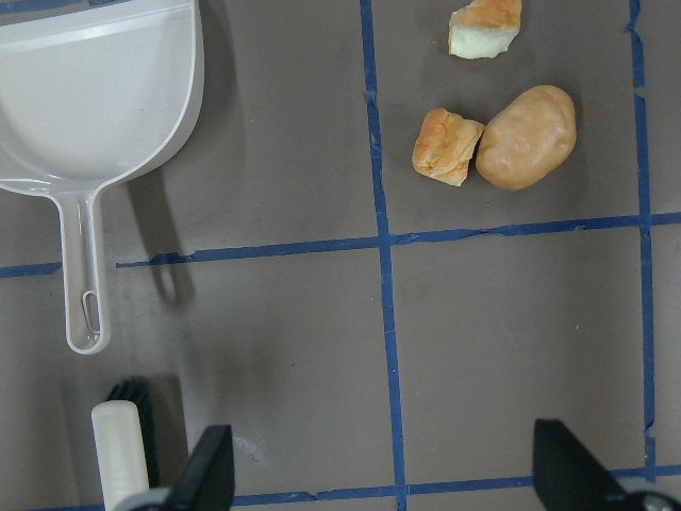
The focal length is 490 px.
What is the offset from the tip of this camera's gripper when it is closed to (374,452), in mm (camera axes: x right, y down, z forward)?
(18, 129, 309)

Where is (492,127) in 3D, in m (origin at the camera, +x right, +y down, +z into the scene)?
(0.124, -0.106, 0.411)

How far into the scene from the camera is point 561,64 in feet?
1.431

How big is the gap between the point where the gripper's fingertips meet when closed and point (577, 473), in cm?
6.1

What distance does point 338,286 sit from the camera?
18.00 inches

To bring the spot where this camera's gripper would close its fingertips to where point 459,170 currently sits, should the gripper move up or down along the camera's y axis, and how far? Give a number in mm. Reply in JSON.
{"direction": "up", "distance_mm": 129}

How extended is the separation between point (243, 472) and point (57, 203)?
0.957 feet

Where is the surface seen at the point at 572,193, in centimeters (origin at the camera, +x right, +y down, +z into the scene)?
(20.7, -5.6, 44.5)

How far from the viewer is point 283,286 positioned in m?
0.458

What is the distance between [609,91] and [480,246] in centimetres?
17.7

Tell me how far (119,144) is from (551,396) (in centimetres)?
46.0

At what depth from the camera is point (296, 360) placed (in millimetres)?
463

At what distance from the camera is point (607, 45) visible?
434 millimetres

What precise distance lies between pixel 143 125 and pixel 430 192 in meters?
0.266

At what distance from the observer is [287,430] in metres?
0.469

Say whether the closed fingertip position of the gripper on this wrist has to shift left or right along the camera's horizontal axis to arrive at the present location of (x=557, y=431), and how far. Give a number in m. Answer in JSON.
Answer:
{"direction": "right", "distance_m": 0.047}

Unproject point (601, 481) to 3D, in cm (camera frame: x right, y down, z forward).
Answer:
(5.8, 5.1, 11.1)

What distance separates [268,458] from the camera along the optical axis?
1.547 ft

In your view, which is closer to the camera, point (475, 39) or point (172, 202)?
point (475, 39)

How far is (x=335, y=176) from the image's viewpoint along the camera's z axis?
1.473ft

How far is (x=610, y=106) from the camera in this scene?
438 mm

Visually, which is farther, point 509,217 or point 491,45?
point 509,217

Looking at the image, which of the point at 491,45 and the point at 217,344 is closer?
the point at 491,45

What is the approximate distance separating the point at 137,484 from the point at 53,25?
1.347ft

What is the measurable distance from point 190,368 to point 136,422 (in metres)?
0.066
